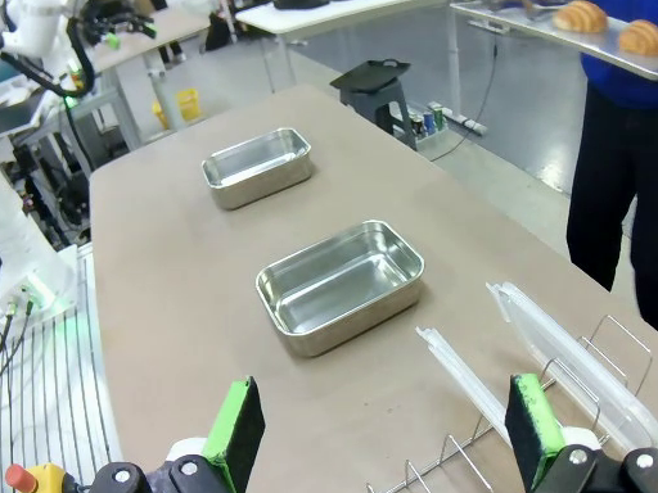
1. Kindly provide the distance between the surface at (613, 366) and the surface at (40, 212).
They're about 2.59 meters apart.
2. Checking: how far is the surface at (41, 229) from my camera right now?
It's 2.15 meters away.
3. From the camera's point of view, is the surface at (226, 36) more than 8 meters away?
no
